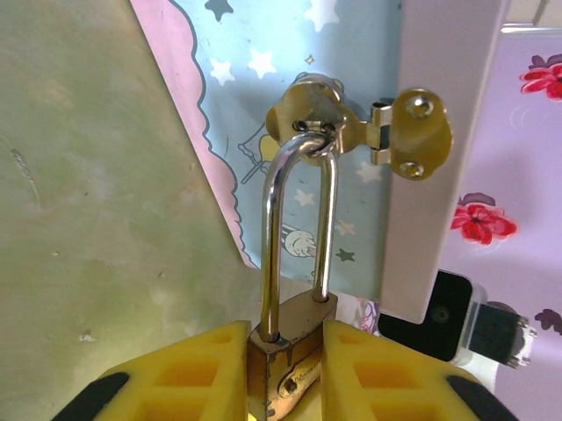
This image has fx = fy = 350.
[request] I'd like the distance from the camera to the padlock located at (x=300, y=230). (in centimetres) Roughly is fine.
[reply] 11 cm
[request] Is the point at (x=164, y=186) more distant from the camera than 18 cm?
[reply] No
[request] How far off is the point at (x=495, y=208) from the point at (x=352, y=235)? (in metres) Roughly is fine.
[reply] 0.59 m
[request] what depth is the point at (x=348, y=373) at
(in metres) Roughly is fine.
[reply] 0.07 m
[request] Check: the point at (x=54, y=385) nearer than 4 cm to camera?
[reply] No
